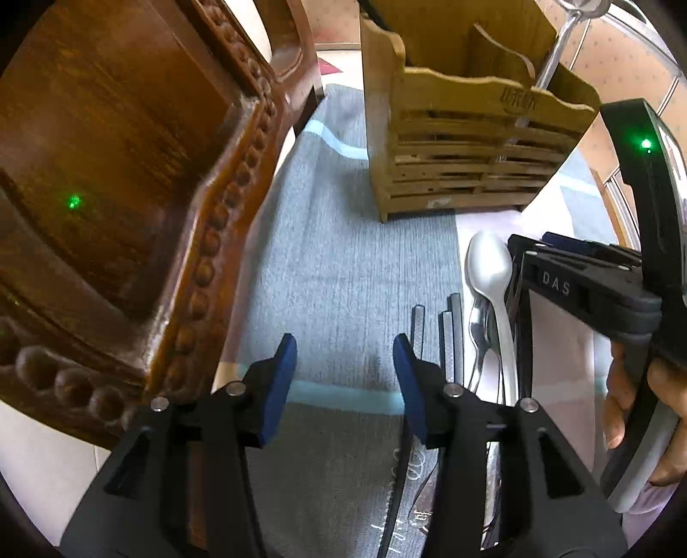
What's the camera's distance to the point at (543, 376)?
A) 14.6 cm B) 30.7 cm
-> A
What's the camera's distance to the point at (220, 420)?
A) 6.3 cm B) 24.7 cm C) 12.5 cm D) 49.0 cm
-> A
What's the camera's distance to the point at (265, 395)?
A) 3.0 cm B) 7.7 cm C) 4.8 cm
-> B
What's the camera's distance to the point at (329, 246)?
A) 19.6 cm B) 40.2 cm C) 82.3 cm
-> A
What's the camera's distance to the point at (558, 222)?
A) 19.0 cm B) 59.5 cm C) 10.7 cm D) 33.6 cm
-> A
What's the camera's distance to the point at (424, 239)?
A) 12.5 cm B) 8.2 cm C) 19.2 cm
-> C
